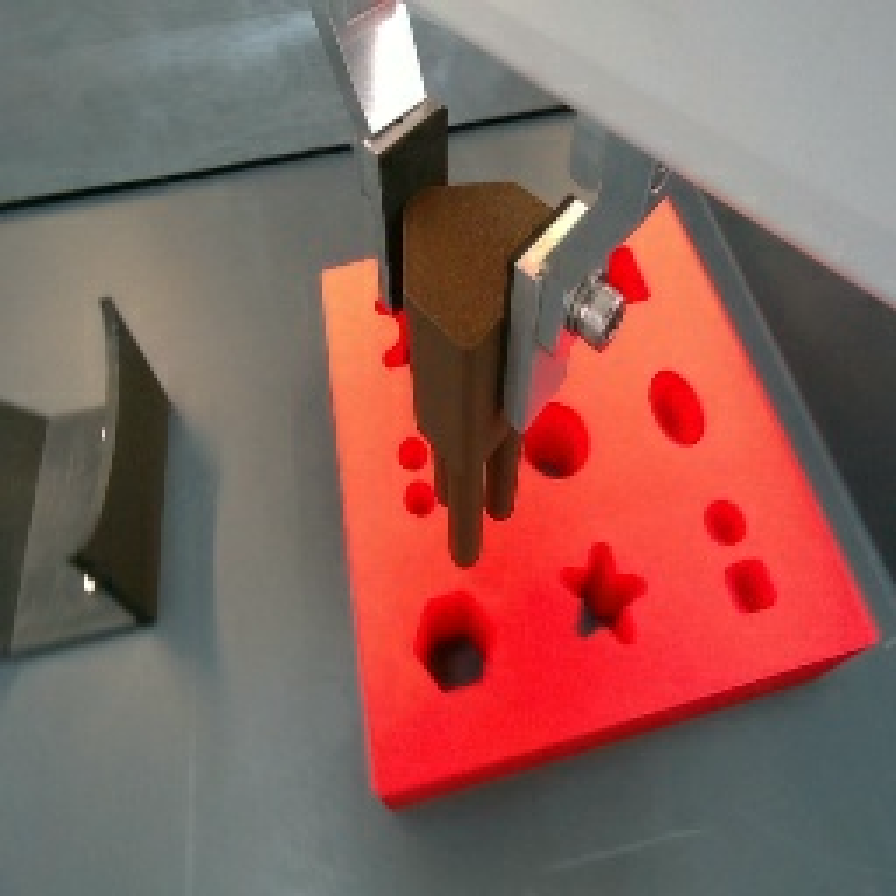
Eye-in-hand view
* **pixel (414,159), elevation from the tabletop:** 208 millimetres.
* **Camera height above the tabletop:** 294 millimetres.
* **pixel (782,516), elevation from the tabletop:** 49 millimetres.
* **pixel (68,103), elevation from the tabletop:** 37 millimetres.
